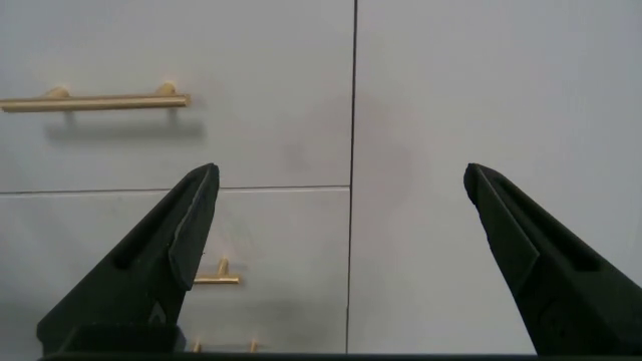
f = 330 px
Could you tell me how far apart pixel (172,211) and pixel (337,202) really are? about 0.262 m
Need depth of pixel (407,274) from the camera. about 0.446 m
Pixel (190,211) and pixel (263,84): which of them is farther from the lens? pixel (263,84)
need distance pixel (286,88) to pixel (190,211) about 0.188 m
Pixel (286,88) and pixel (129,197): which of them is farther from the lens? pixel (129,197)
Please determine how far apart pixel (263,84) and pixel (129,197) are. about 0.190 m
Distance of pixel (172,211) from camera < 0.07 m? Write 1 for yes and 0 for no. 0
